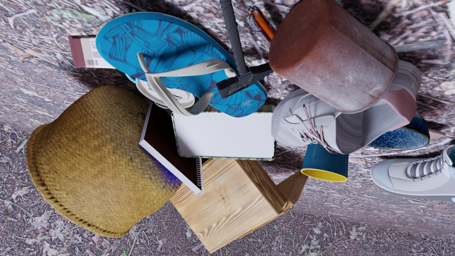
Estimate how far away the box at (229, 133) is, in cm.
65.1
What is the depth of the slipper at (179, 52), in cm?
47.7
